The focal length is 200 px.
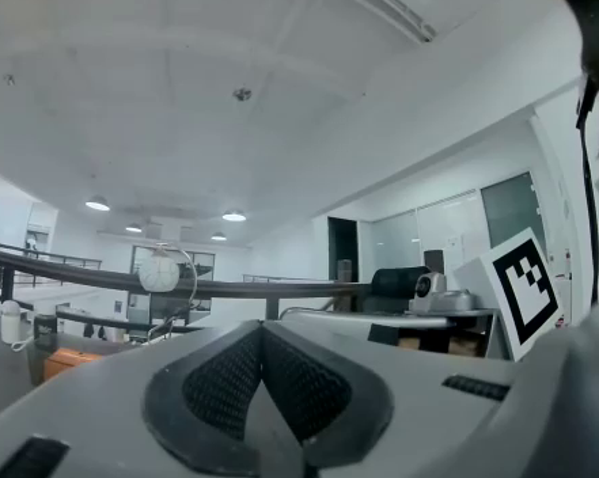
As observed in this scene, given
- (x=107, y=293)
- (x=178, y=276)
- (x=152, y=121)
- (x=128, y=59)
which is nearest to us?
(x=178, y=276)

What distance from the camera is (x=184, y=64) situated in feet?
5.973

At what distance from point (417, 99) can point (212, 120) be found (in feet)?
9.713

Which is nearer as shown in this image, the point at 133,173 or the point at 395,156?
the point at 395,156

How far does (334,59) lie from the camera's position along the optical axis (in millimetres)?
2046

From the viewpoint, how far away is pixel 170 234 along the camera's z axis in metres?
5.433

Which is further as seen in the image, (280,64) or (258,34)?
(280,64)

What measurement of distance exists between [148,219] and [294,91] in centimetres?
556.3

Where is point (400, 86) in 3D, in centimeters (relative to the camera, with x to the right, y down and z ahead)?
(129.7, -180.6, 206.0)

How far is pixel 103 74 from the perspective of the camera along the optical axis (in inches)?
58.41

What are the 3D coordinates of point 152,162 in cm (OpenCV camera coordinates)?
(-308.5, -162.9, 348.9)

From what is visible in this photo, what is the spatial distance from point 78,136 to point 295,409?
4.983 metres

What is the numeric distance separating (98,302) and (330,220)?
6931 millimetres

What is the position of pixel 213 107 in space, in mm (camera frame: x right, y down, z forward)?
(-1273, -2048, 2630)

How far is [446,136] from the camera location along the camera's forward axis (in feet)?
5.628

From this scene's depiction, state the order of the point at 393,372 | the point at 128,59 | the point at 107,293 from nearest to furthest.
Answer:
the point at 393,372 → the point at 128,59 → the point at 107,293

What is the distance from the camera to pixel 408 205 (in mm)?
3884

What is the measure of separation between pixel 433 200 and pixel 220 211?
503.6 cm

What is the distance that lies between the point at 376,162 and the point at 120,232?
23.115 ft

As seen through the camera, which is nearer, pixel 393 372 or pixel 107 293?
pixel 393 372

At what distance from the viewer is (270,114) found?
2.926 meters

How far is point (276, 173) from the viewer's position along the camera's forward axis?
4.404m

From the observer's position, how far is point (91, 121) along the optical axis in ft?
6.823
